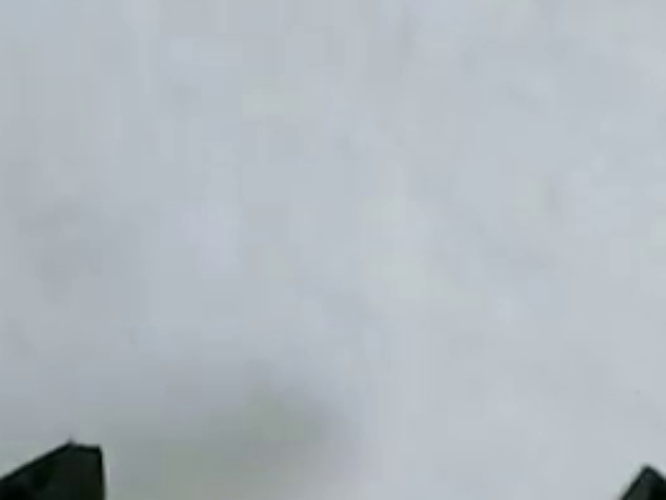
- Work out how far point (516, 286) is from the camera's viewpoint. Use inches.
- 7 inches
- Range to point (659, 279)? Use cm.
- 17 centimetres
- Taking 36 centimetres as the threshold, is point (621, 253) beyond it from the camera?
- no
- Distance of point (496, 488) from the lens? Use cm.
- 16 centimetres
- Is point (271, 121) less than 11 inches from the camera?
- yes
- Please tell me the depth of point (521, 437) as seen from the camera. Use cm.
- 17 centimetres
